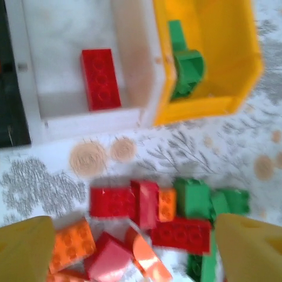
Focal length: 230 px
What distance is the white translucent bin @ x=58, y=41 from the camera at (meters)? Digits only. 0.247
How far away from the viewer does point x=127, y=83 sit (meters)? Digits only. 0.263
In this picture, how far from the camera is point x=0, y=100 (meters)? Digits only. 0.222
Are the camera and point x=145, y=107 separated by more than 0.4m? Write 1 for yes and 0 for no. 0
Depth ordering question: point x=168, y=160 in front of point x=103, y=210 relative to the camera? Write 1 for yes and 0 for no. 0
